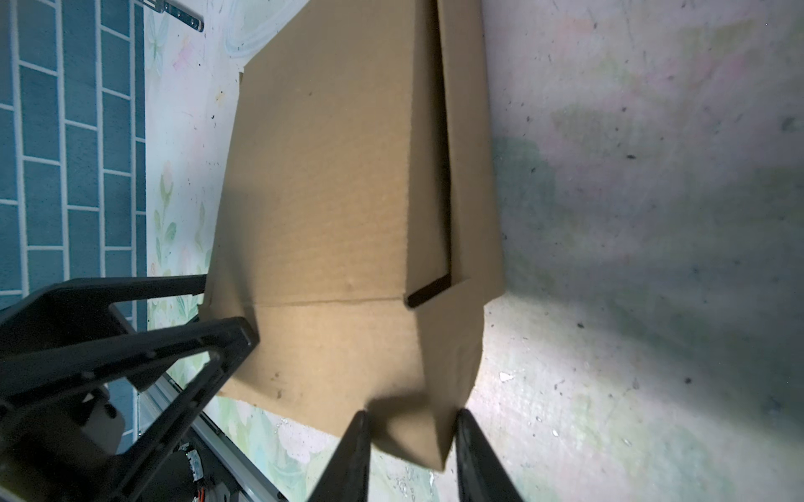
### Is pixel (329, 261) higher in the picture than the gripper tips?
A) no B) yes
B)

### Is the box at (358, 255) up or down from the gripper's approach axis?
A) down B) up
B)

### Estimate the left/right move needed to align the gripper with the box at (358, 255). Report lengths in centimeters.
left by 1.5 centimeters

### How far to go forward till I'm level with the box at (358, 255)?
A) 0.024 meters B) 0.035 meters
A)

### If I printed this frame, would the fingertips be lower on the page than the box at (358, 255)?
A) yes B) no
A)

